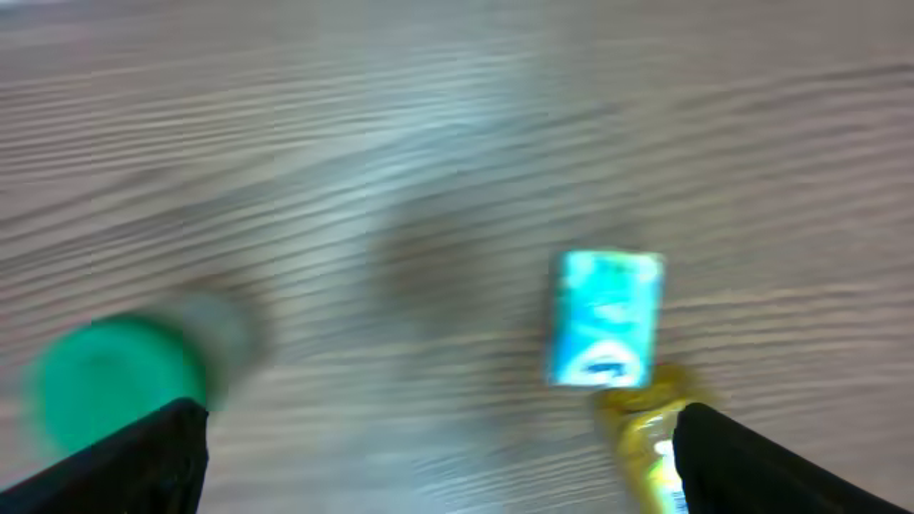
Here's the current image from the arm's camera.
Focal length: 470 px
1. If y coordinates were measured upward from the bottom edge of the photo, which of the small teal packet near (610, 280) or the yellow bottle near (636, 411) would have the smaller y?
The yellow bottle.
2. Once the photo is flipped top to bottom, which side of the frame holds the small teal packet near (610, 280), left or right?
Right.
